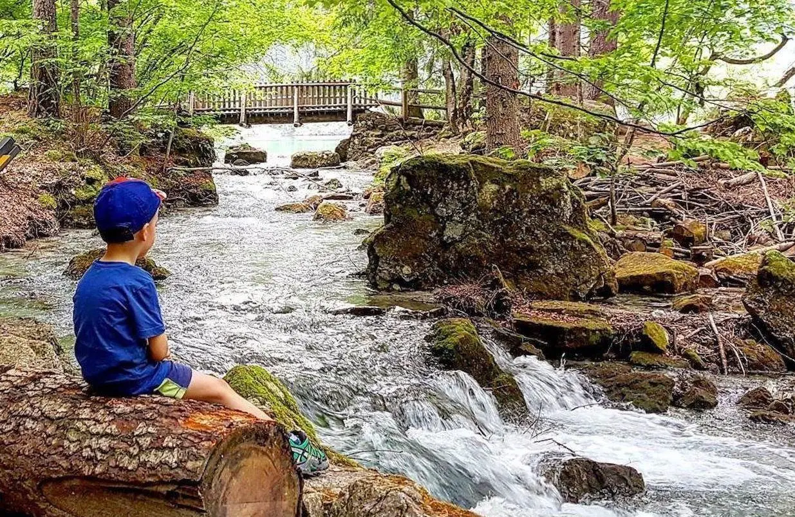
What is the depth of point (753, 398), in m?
6.69
